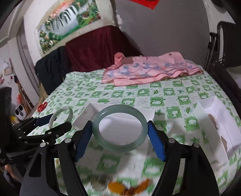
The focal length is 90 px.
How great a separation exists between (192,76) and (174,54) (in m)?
0.298

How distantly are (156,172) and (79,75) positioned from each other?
0.667 m

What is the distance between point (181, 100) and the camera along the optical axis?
245 millimetres

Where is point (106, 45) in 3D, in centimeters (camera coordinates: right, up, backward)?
(-7.7, 31.8, -48.7)

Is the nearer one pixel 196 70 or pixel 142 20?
pixel 196 70

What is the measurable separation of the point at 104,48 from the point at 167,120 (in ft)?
1.693

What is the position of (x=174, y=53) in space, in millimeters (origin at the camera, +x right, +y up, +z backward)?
(399, 332, -536)

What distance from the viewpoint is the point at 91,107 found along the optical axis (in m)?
0.266

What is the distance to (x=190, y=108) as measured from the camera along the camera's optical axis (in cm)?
21.3

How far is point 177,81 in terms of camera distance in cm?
32.8

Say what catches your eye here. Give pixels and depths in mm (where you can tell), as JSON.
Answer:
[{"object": "white box", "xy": [90, 110], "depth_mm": 265}, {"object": "darker grey-green jade bangle", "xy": [119, 107]}]

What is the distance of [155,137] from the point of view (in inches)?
3.24

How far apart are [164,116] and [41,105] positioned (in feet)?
2.069

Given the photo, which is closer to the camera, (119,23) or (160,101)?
(160,101)

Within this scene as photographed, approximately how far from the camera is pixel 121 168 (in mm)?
147

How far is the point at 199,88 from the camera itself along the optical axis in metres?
0.261

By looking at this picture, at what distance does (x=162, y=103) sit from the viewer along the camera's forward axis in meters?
0.259
